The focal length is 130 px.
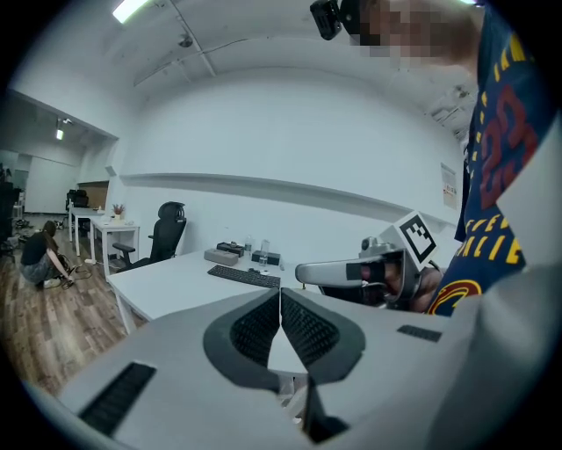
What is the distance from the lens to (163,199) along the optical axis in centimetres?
137.6

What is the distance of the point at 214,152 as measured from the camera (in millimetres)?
1171

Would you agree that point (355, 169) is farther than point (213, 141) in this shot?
No

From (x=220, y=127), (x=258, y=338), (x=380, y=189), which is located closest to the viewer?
(x=258, y=338)

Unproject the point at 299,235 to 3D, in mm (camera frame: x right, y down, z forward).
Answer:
(166, 106, 1234)

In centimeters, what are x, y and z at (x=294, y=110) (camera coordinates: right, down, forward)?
(13.4, -115.3, 109.5)

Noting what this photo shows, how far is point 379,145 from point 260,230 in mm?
1490

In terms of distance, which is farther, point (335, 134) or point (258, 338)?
point (335, 134)

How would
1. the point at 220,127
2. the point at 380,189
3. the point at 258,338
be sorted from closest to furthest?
the point at 258,338 → the point at 380,189 → the point at 220,127

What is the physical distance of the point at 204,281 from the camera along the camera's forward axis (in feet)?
2.037

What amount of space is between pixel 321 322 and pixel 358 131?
1.580 m

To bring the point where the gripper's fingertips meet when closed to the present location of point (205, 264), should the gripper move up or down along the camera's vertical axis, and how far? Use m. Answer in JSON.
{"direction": "down", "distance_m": 0.234}

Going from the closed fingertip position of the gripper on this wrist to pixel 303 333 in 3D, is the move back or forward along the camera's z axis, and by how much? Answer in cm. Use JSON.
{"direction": "back", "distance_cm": 3.7}

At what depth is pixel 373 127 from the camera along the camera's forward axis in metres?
1.035

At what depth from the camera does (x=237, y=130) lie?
1.148m

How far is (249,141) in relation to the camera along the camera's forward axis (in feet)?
3.731

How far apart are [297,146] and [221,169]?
745mm

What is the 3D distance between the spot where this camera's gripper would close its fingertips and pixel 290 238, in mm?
1138

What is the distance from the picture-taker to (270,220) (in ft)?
4.134

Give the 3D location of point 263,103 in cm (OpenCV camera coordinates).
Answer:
(-18.7, -129.4, 112.0)

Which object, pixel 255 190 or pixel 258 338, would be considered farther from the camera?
pixel 255 190

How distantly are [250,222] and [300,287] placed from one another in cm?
78.0

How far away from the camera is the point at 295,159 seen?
1.104 metres

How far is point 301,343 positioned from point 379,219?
4.858 ft

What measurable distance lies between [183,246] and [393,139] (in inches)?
104.66

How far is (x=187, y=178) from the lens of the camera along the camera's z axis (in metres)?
1.347

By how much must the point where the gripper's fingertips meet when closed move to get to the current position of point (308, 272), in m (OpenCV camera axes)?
(0.025, 0.007, 0.045)
